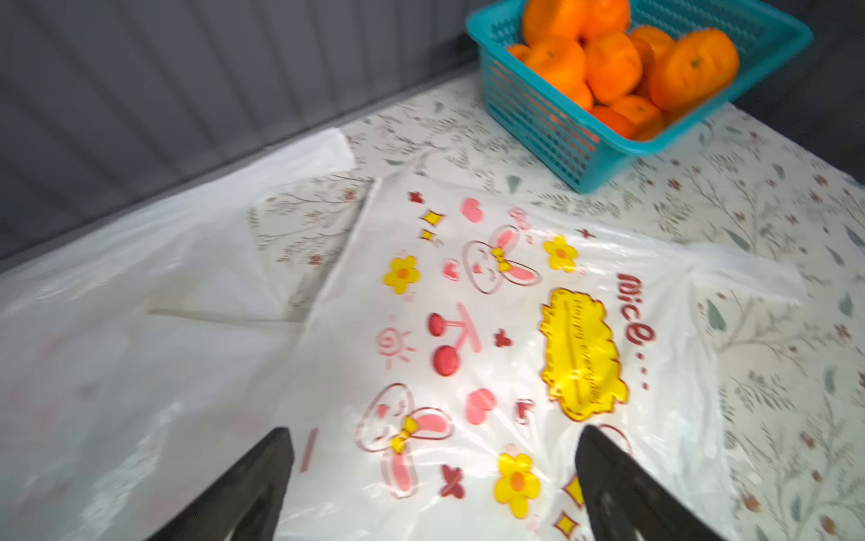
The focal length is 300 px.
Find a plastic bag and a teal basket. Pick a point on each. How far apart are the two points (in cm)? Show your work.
Plastic bag: at (500, 323), depth ≈ 27.1 cm
Teal basket: at (581, 149), depth ≈ 32.6 cm
Difference in the image plane ≈ 19.4 cm
Depth difference = 32.6 − 27.1 = 5.5 cm
Distance = √(difference in the image plane² + depth difference²) = √(19.4² + 5.5²) = 20.2 cm
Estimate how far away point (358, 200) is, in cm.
37.0
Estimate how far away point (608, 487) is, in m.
0.078
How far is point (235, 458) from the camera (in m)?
0.245
